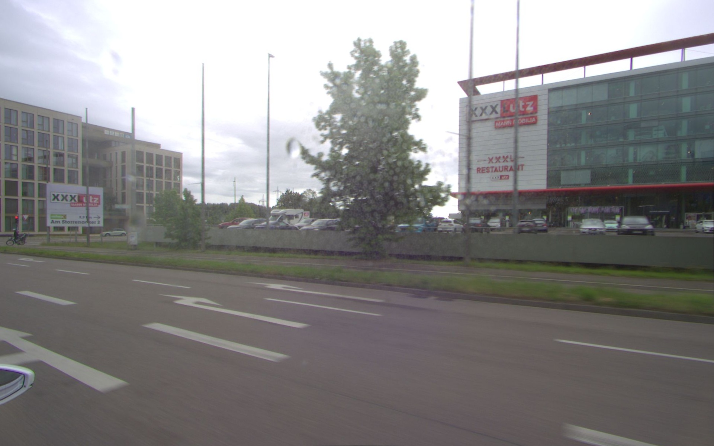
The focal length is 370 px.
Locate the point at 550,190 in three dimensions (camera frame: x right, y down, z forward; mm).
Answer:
(31398, -6135, 59250)

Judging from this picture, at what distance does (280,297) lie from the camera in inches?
340

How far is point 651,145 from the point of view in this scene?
2271 inches

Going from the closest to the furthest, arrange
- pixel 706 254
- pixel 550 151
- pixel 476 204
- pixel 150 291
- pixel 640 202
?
1. pixel 150 291
2. pixel 706 254
3. pixel 640 202
4. pixel 550 151
5. pixel 476 204

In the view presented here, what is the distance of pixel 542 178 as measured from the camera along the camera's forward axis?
6499cm

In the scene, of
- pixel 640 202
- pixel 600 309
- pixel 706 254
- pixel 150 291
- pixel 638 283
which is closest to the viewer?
pixel 600 309

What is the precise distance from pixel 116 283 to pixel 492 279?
1074 cm

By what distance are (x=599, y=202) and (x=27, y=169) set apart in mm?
111817

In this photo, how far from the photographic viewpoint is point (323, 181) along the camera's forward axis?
1537 centimetres

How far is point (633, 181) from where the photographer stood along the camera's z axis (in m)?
58.7

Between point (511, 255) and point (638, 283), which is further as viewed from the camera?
point (511, 255)

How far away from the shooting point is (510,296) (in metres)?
8.46

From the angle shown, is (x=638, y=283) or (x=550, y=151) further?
(x=550, y=151)

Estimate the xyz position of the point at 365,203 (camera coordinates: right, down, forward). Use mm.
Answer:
(367, -1116, 15855)

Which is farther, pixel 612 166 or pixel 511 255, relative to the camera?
pixel 612 166

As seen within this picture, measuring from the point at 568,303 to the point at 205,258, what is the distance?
15.9 meters

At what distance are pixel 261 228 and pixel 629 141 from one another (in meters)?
60.9

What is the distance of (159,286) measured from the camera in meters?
10.1

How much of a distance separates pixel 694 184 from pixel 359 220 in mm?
57875

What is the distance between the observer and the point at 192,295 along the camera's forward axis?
8.72 meters

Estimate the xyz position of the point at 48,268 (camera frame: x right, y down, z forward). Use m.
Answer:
(-12.51, 1.51, 14.79)

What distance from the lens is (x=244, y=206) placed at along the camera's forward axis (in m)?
64.7

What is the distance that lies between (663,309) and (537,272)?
5.29 metres
